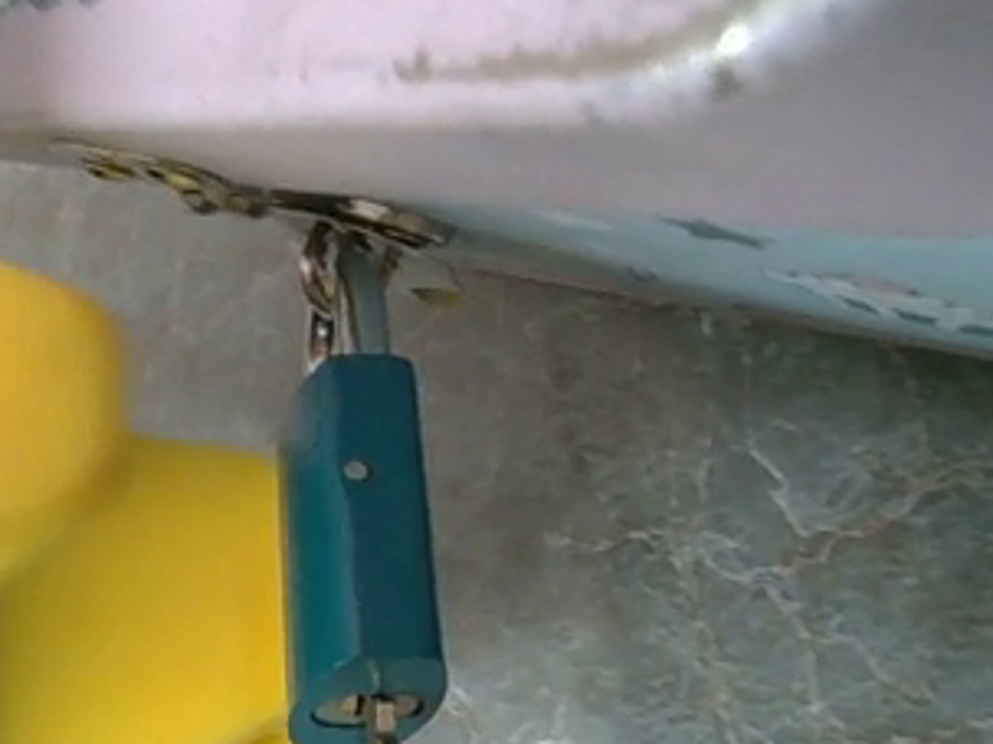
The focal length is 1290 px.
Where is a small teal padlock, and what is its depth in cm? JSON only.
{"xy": [362, 568], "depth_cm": 9.2}
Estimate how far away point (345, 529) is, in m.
0.09
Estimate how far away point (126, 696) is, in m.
0.14
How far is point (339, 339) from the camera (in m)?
0.11
